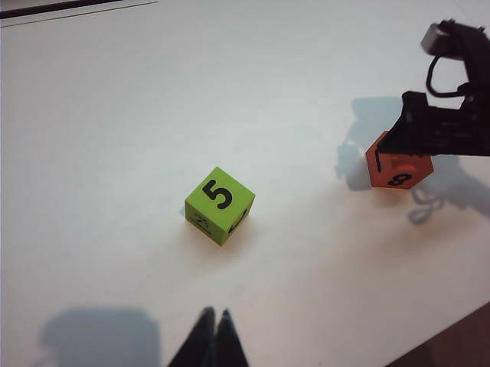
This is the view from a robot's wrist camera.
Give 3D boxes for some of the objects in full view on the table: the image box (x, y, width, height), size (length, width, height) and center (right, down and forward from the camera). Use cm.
green cube: [185, 167, 70, 78], [5.4, 5.4, 5.4], [-2.7, 2.9, 36.6] cm

